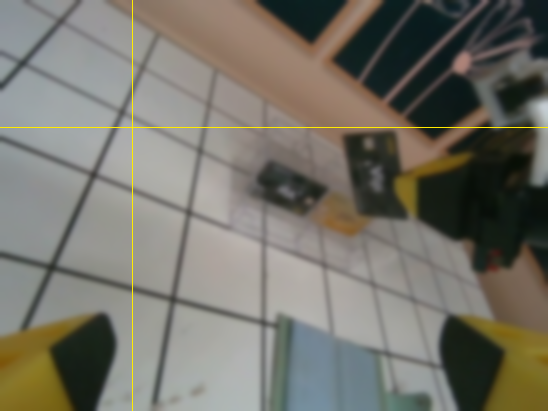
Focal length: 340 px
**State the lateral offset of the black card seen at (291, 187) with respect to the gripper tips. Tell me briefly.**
Looks like 2.0 centimetres right.

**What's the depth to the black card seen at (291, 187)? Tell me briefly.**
Maybe 40.3 centimetres.

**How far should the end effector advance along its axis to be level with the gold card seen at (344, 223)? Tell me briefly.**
Something like 33.6 centimetres.

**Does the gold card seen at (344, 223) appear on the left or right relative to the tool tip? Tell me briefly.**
The gold card seen at (344, 223)? right.

